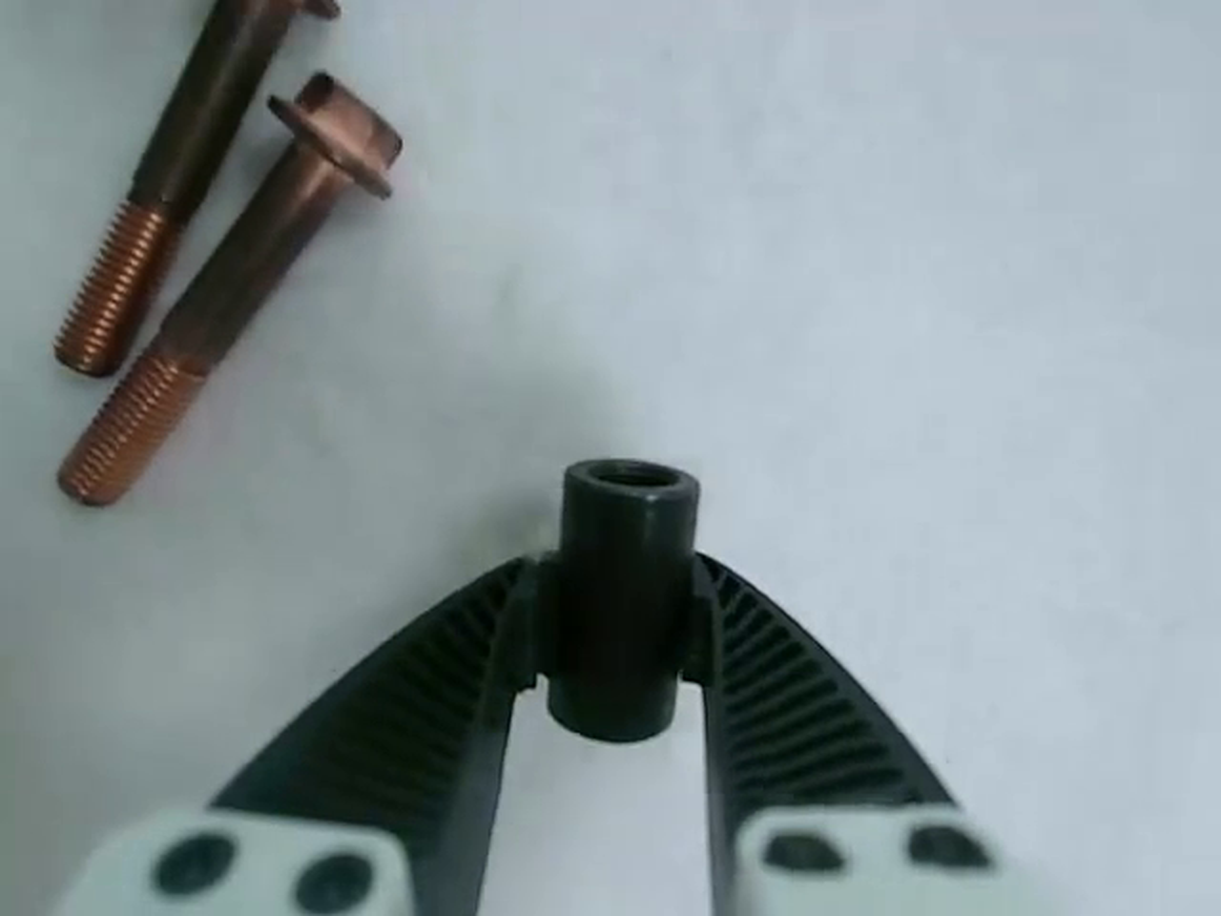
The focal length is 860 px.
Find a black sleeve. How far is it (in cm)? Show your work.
Pixel: (626, 573)
Edges: (611, 741), (634, 460)
Apparent size = sqrt((634 - 611)**2 + (741 - 460)**2) = 282 px
Actual size ~ 4.1 cm
Depth = focal length * actual size / apparent size = 860 * 4.1 / 282 = 12.5 cm
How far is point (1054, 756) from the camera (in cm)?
14.6
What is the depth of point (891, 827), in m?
0.077
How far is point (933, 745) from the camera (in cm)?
14.6
